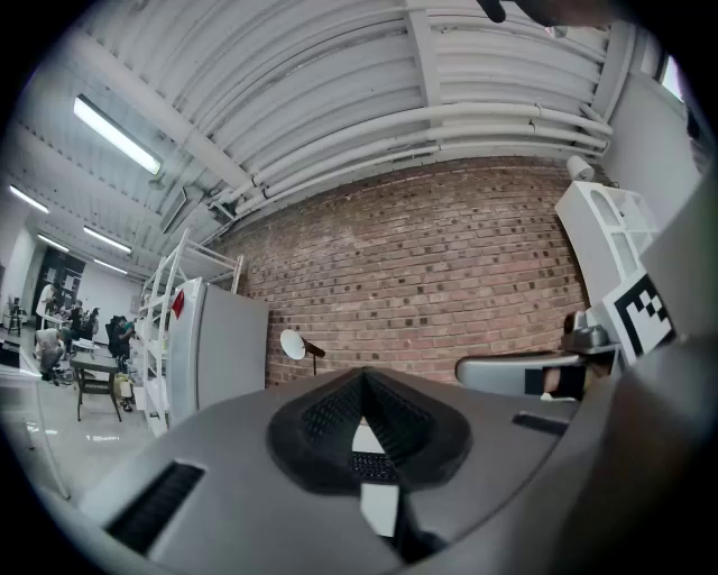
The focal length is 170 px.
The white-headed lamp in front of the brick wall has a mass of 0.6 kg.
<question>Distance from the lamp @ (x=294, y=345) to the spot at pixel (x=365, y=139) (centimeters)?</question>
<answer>approx. 152.6 centimeters</answer>
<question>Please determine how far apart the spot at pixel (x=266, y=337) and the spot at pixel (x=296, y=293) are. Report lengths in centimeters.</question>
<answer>approx. 38.7 centimeters</answer>
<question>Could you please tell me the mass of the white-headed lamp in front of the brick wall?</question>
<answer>The lamp has a mass of 0.6 kg.</answer>
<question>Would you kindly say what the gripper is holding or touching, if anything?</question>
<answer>Nothing that can be clearly seen</answer>
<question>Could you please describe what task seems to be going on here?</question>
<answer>No clear task can be made out, as the gripper is just facing a brick wall in a workshop-like room.</answer>
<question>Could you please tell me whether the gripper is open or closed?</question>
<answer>Nearly closed, with fingertips together</answer>
